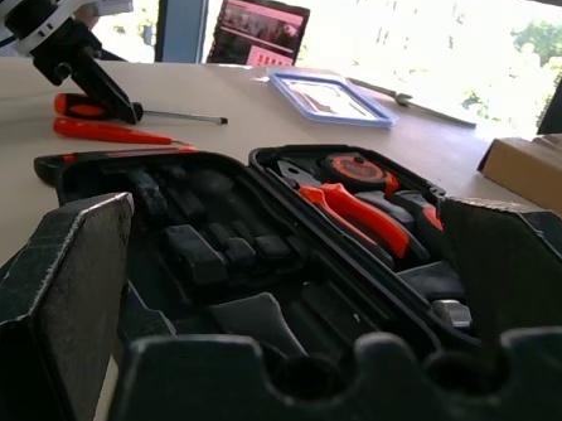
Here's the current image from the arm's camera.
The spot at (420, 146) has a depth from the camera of 25.1 in.
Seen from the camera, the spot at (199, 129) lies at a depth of 19.6 in.
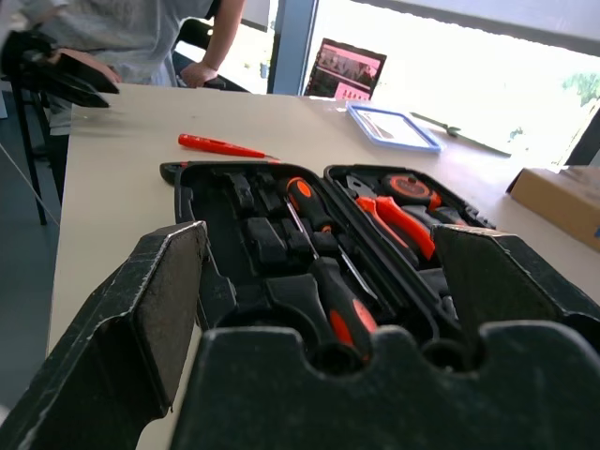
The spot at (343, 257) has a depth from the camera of 11.1 in.
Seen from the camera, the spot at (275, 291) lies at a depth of 9.1 in.
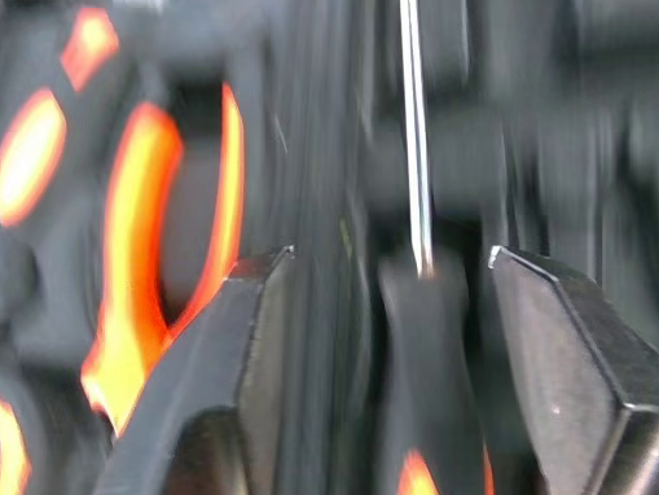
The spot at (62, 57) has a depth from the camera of 7.3 in.
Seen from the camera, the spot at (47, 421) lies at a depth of 5.7 in.
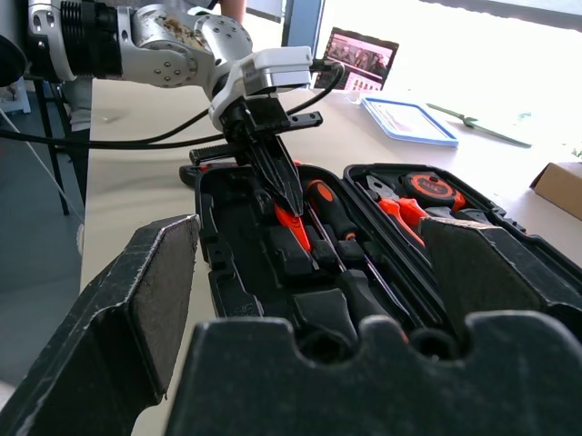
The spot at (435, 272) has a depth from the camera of 3.7 in.
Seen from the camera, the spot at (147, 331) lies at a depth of 2.5 in.
